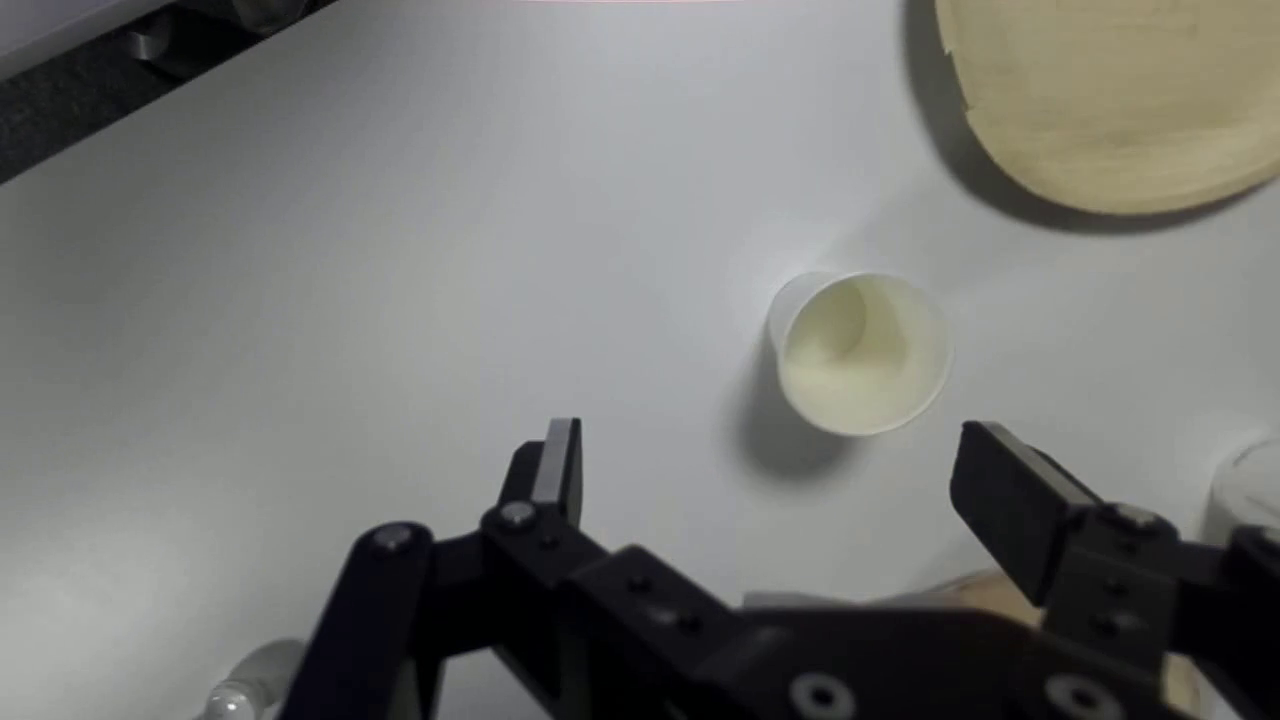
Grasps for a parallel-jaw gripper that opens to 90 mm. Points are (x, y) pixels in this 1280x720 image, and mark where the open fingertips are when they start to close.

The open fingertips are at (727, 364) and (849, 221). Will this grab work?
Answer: No

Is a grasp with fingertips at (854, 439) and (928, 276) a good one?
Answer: Yes

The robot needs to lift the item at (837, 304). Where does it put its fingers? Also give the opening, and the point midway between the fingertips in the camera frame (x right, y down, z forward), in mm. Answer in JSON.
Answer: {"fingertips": [[764, 379], [868, 256]], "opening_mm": 90, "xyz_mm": [106, -23, 393]}

